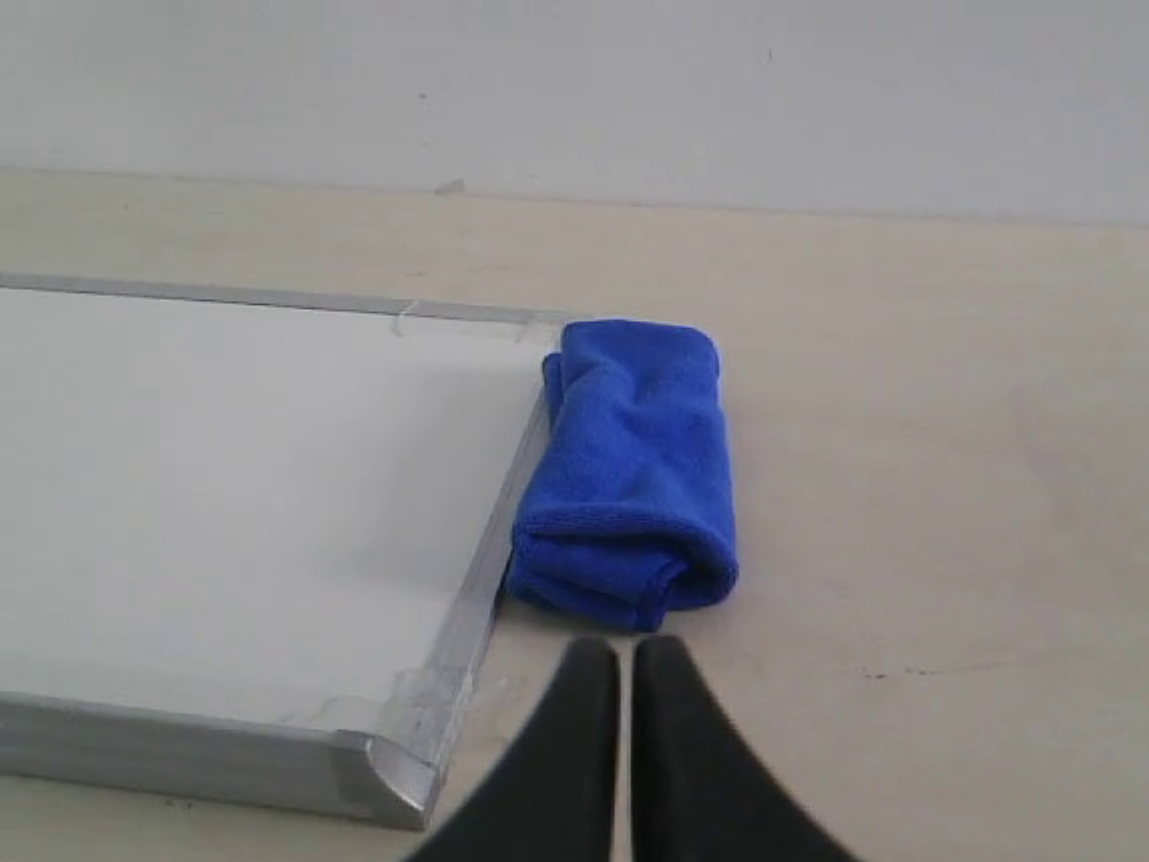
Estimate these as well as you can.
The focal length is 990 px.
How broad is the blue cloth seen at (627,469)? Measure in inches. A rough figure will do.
around 3 in
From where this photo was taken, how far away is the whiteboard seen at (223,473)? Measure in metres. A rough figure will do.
around 0.43 m
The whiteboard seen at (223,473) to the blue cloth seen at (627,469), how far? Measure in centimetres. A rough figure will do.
around 18 cm
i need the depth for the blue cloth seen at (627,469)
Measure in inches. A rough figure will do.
around 15 in
